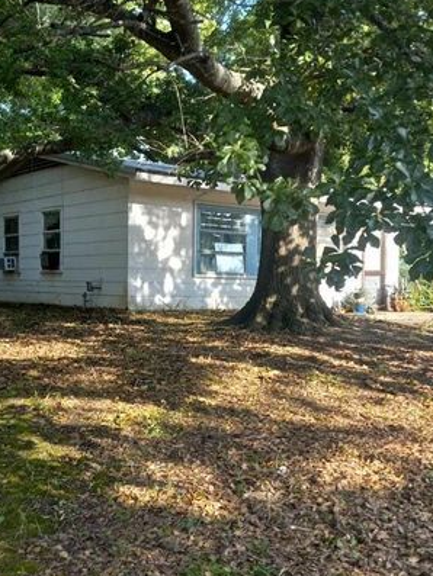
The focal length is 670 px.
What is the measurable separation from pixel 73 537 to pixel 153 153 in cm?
880

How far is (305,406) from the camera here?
17.4ft

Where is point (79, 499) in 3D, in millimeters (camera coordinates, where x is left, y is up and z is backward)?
(730, -1129, -3592)

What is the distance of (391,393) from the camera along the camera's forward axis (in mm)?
5786

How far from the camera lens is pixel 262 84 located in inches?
186

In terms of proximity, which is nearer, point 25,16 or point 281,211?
point 281,211

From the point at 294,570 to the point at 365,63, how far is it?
2.41 metres

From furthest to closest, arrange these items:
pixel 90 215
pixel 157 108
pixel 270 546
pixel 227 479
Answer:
pixel 90 215 → pixel 157 108 → pixel 227 479 → pixel 270 546

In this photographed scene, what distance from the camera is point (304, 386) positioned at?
19.3 feet

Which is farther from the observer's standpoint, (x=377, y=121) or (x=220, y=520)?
(x=220, y=520)

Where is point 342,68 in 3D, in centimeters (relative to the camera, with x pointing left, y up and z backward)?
(-61, 107, -325)

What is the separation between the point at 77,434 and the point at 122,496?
1.06 meters

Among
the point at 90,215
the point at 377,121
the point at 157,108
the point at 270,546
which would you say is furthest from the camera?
the point at 90,215

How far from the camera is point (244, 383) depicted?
5967 mm

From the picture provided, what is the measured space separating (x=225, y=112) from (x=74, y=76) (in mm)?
7261

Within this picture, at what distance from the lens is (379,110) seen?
266 cm

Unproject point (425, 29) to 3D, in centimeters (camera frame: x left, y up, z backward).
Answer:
(-101, 125, -321)

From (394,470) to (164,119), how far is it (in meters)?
5.98

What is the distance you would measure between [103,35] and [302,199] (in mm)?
4397

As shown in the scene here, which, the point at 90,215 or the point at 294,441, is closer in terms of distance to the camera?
the point at 294,441

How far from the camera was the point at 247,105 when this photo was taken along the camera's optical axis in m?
3.33

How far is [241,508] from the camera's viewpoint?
3504mm

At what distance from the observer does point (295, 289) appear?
29.4ft
